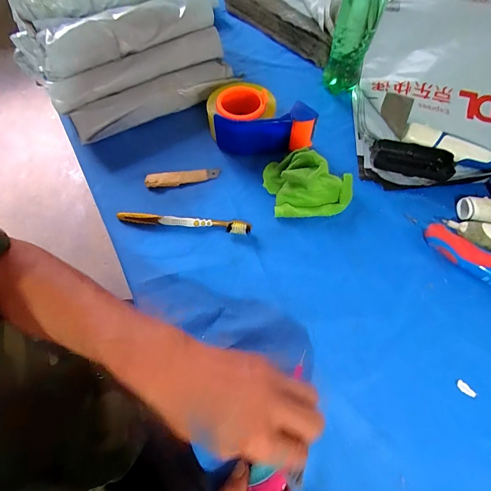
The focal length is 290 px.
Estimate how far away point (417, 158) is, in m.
0.423
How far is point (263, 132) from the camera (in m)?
0.422
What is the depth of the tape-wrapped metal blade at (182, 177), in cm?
43.5
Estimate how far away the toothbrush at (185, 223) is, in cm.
39.8
